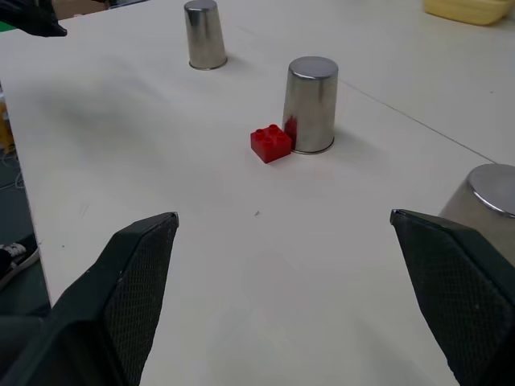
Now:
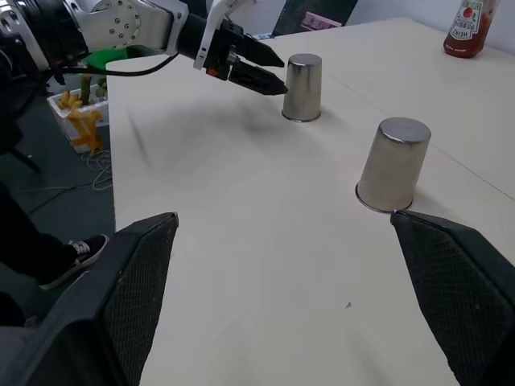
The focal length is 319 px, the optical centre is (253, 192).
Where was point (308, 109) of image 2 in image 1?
[214, 56]
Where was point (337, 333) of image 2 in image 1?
[252, 238]
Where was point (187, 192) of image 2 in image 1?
[101, 148]
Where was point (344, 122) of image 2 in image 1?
[250, 65]
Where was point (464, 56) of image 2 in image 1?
out of view
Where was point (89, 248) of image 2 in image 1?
[25, 249]
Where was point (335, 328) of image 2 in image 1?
[250, 235]
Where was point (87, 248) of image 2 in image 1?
[22, 249]
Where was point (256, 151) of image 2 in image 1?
[167, 102]
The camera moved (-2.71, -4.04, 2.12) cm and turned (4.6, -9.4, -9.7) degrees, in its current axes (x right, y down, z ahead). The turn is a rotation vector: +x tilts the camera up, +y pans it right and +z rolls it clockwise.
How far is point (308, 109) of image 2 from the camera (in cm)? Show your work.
Match in image 1: (214, 56)
Lens distortion: small
Corrected for the turn = (214, 56) rotated by (-4.6, 9.4, 9.7) degrees = (287, 85)
Disparity in y = 85 - 109 = -24 px
Pixels from centre = 85 - 192 = -107 px
Depth = (focal length × move down - pixels from centre × move ahead) / disparity = (319 × (-4.04) - (-107) × 2.12) / (-24) = (-1288.76 - (-226.84)) / (-24) = -1061.92 / (-24) = 44.2 cm
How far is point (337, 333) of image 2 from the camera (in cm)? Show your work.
Match in image 1: (252, 238)
Lens distortion: small
Corrected for the turn = (252, 238) rotated by (-4.6, 9.4, 9.7) degrees = (295, 269)
Disparity in y = 269 - 333 = -64 px
Pixels from centre = 269 - 192 = 77 px
Depth = (focal length × move down - pixels from centre × move ahead) / disparity = (319 × (-4.04) - 77 × 2.12) / (-64) = (-1288.76 - 163.24) / (-64) = -1452 / (-64) = 22.7 cm
